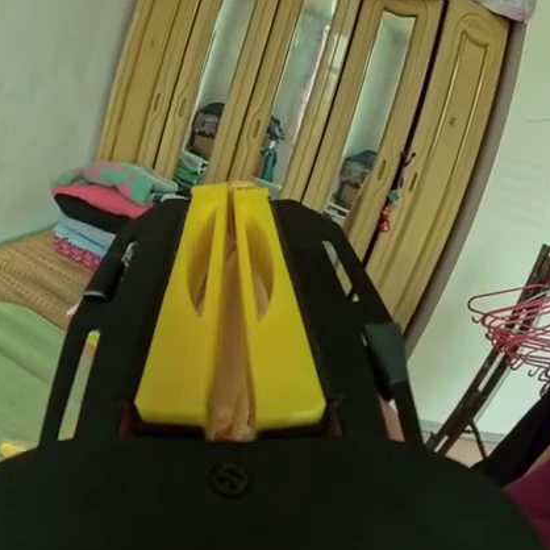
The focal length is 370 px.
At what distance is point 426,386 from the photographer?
7.156 ft

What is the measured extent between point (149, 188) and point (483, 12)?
1.880m

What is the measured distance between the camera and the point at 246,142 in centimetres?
176.8

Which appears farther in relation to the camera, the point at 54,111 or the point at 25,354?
the point at 54,111

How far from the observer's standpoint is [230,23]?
5.111 ft

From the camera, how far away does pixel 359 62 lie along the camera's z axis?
158.4 centimetres

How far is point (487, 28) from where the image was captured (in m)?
1.474

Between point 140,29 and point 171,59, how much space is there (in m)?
0.253

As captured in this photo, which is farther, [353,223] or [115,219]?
[353,223]

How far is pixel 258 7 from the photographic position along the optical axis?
1492 mm

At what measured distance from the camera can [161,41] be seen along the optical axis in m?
1.556

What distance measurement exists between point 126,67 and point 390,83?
1.354 metres

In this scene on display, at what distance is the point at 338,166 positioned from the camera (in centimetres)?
179.6

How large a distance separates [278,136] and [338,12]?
0.698m

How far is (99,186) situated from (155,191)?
243 millimetres

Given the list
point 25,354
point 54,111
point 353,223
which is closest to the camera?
point 25,354

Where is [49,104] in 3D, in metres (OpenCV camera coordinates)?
(-0.946, -0.687, 1.253)

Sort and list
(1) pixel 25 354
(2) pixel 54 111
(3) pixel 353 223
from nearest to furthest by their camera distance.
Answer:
(1) pixel 25 354, (2) pixel 54 111, (3) pixel 353 223

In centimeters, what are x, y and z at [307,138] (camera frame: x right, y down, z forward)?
(17.1, -66.6, 175.4)

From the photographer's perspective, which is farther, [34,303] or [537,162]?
[537,162]

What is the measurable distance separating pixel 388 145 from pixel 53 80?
1.584 metres

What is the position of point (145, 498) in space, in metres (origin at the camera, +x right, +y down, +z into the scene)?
(-0.018, 0.035, 0.050)

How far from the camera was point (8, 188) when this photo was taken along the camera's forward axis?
3.999 ft
